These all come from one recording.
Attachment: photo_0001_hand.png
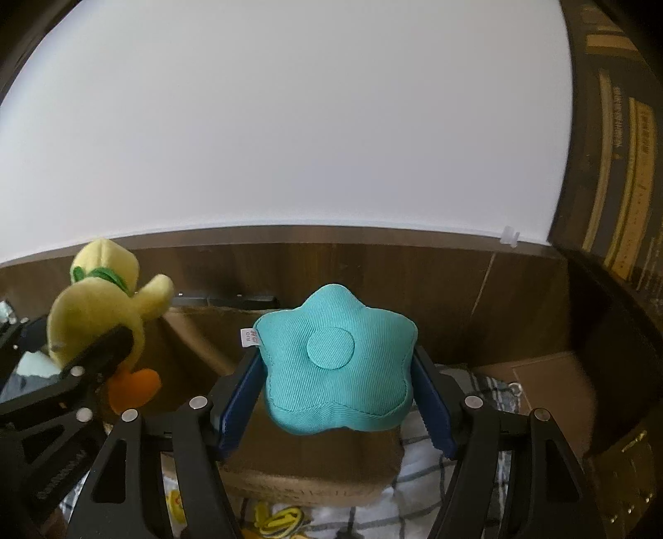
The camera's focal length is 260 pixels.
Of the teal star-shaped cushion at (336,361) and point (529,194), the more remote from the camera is point (529,194).
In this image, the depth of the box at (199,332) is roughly 22.7 centimeters.
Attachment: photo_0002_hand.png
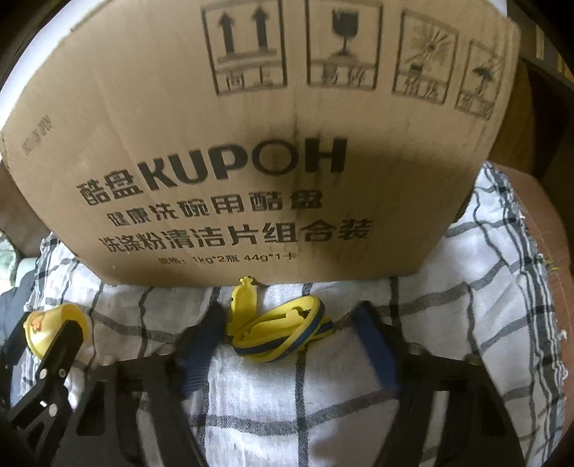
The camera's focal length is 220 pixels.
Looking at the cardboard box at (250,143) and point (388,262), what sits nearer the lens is the cardboard box at (250,143).
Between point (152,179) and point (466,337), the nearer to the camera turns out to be point (152,179).
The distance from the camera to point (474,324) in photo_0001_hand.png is 30.3 centimeters.
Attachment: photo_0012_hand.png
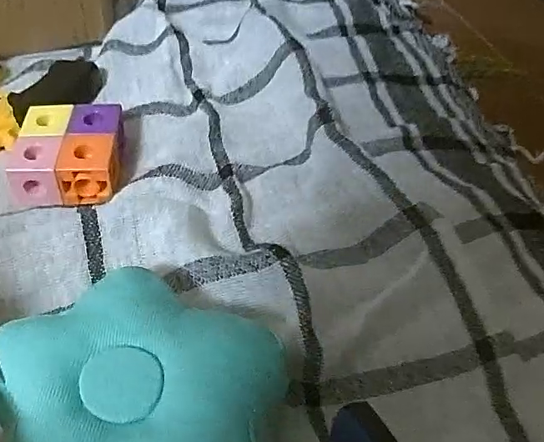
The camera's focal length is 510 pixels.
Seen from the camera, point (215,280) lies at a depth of 15.9 centimeters.
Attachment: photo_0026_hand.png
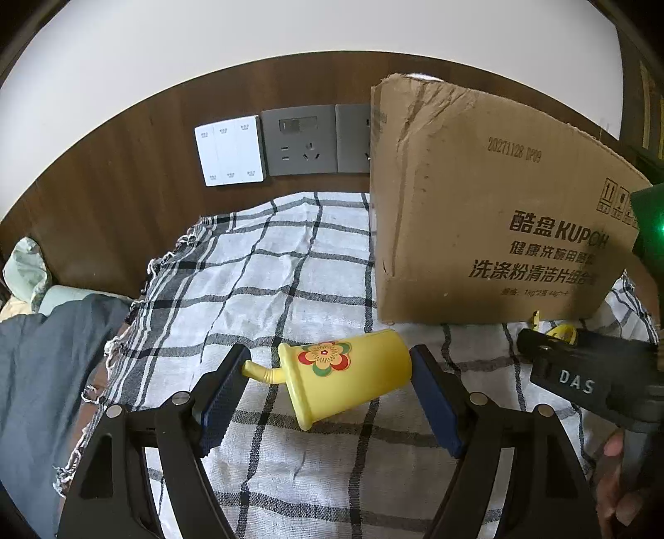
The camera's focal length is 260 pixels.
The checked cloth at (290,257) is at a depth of 22.9 centimeters.
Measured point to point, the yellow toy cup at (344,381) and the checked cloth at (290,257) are 15.1 centimeters apart.
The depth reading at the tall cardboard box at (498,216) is 10.9 centimeters.
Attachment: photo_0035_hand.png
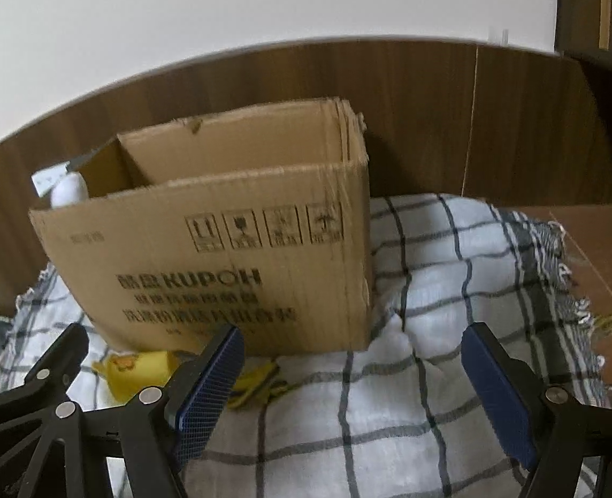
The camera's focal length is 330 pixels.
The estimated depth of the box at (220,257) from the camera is 18.3 centimeters.
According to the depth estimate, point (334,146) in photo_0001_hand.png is 22.5 centimeters from the camera.
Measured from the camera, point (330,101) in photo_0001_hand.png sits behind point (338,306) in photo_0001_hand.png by 8.4 centimeters.
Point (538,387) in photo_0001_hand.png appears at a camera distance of 31.1 centimeters.
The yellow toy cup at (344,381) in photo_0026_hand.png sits 9.7 centimeters from the camera.
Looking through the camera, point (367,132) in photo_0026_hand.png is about 25.4 centimeters away.
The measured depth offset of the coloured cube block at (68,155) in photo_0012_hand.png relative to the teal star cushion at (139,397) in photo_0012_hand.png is 6.5 centimeters.
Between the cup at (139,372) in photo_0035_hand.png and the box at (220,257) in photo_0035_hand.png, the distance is 12.3 centimeters.
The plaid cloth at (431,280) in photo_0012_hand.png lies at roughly 16.7 centimeters from the camera.
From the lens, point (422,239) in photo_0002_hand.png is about 9.4 centimeters away.
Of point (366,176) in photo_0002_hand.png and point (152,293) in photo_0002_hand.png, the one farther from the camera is point (152,293) in photo_0002_hand.png.
